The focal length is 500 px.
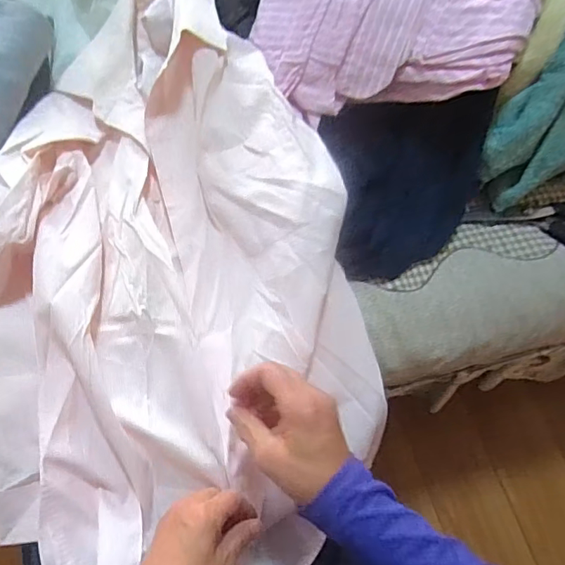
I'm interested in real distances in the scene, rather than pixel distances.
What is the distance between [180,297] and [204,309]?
0.035 metres

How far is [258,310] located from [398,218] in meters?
0.199

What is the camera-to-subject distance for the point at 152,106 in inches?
23.27

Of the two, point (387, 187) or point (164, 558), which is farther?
point (387, 187)

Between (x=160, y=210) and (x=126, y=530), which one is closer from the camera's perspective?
(x=126, y=530)

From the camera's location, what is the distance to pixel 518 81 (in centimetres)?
60.7

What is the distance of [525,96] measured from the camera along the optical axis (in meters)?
0.608

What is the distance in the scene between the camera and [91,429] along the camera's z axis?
0.465 meters

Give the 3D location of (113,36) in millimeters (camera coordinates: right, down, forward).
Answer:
(-217, -300, 648)

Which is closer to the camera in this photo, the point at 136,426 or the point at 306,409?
the point at 306,409

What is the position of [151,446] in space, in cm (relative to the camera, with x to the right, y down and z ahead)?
(-13.2, 16.5, 46.8)

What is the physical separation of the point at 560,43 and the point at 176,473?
22.24 inches

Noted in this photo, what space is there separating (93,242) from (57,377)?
150 millimetres

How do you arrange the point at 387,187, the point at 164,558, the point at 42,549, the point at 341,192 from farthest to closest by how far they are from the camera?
the point at 387,187 → the point at 341,192 → the point at 42,549 → the point at 164,558

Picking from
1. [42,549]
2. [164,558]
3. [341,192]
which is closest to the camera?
[164,558]

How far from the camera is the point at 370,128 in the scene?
0.618 m

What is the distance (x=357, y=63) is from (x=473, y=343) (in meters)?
0.336

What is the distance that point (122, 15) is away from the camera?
0.657m

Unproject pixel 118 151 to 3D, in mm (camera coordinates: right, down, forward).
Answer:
(-194, -149, 582)

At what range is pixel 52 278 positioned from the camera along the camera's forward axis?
1.551 ft

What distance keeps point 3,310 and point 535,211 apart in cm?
62.2

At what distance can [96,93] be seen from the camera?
618 millimetres

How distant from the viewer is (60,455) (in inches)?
17.16
